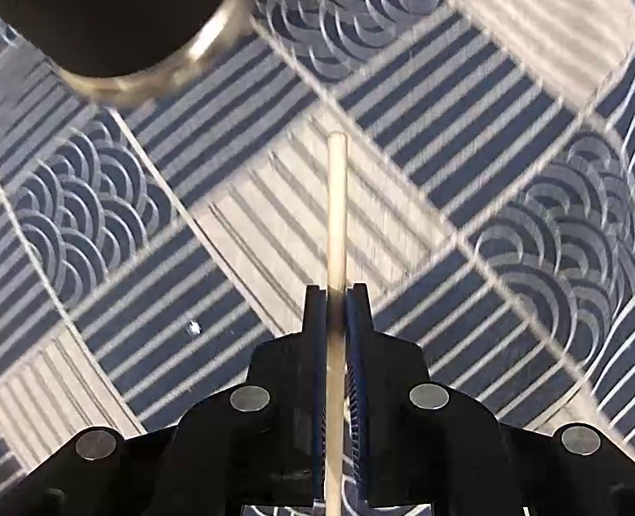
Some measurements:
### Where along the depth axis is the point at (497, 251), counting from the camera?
About 17 cm

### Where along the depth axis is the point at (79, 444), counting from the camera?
About 7 cm

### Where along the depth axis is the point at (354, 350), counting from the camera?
About 10 cm

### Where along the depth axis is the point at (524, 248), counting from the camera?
About 17 cm

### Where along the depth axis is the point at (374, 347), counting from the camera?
About 10 cm

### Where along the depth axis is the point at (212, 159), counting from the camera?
About 19 cm

